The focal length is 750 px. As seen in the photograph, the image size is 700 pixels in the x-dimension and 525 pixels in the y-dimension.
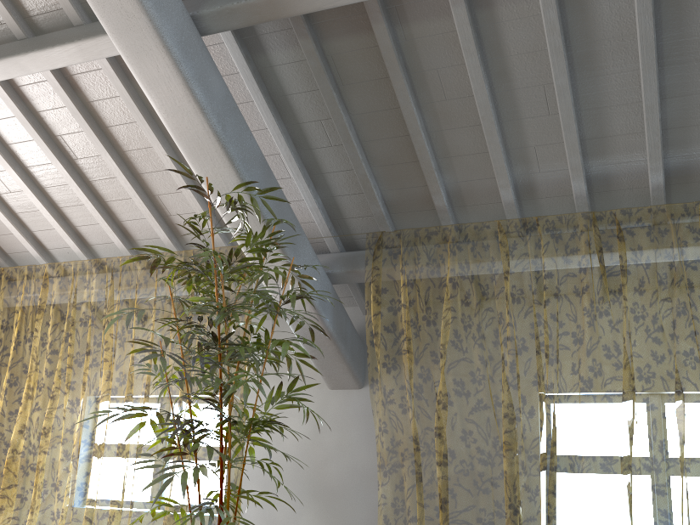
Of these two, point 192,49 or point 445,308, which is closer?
point 192,49

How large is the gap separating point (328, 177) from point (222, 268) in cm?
122

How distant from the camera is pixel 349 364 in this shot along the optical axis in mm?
5469

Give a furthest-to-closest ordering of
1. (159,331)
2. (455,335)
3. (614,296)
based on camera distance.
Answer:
(159,331), (455,335), (614,296)

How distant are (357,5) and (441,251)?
25.2 ft

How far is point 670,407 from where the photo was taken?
944 centimetres

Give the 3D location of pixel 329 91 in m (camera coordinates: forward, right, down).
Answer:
(4.32, -0.12, -0.98)

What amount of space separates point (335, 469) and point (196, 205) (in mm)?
2181

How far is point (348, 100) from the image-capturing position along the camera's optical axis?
14.5 ft

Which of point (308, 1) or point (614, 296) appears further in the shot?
point (614, 296)

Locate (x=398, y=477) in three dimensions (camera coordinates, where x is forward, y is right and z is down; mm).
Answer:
(10919, 712, 3138)

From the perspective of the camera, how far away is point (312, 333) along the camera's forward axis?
407cm

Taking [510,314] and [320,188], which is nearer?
[320,188]

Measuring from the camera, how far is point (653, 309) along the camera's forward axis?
9.92 meters

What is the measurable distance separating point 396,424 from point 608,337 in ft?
10.6

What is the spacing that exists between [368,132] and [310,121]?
359mm

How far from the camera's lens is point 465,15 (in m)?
3.79

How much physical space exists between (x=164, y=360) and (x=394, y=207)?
2.05 m

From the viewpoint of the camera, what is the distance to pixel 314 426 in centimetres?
573

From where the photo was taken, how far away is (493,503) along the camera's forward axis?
9.08 m

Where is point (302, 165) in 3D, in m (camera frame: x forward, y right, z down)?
(4.86, -0.30, -0.62)

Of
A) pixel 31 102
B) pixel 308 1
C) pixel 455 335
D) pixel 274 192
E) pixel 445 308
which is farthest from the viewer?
pixel 445 308

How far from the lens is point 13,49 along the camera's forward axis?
4.43 metres
